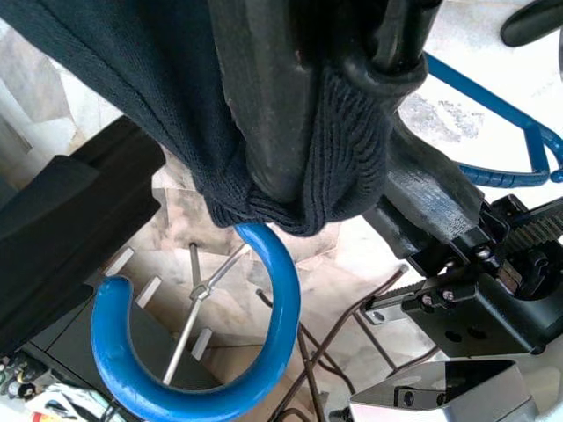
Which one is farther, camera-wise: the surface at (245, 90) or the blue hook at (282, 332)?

the blue hook at (282, 332)

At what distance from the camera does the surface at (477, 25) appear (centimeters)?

73.8 centimeters

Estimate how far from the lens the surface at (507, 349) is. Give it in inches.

5.6 inches

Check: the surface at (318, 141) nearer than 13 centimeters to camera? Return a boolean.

true

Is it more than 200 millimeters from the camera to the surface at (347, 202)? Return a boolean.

false

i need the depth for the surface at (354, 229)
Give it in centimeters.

101.8 centimeters

